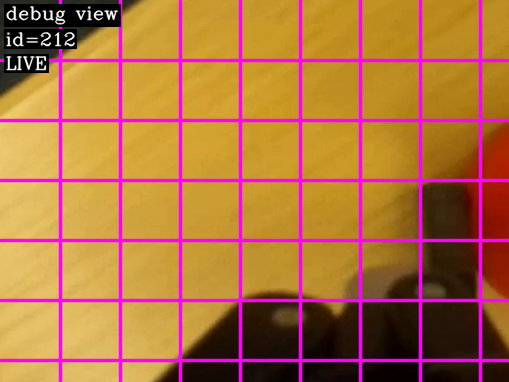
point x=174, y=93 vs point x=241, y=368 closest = point x=241, y=368
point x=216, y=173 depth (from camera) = 0.175 meters
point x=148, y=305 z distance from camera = 0.184 meters
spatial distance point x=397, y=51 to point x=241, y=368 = 0.075 meters
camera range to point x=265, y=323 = 0.118 meters
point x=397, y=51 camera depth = 0.165 meters
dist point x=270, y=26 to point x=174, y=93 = 0.021 meters
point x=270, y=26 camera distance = 0.166 meters
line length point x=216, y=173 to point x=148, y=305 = 0.029 meters
